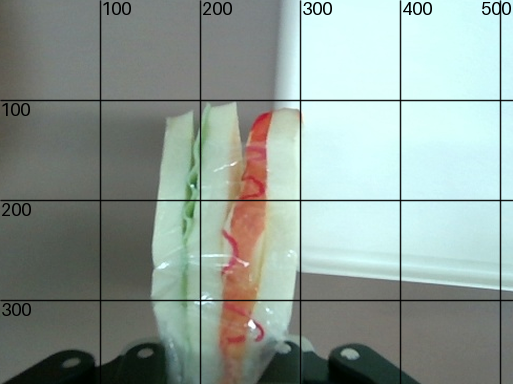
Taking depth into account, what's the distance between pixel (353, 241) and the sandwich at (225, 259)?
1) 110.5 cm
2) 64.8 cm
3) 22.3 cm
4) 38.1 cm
3
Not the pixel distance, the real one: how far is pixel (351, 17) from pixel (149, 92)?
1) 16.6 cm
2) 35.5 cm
1
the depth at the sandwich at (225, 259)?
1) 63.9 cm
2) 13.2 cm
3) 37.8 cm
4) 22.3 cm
2
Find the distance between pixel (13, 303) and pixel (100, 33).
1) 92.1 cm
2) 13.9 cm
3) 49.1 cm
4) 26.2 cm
4
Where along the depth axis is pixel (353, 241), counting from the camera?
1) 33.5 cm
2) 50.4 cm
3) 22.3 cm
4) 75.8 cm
1
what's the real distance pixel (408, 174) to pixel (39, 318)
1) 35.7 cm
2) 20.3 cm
1
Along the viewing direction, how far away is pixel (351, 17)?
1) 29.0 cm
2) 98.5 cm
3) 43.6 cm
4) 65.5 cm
1
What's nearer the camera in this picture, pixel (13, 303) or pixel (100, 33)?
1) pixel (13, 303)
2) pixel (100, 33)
2
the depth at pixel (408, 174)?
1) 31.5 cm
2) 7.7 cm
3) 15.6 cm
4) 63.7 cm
1
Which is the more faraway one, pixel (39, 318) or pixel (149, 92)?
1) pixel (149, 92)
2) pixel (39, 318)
2
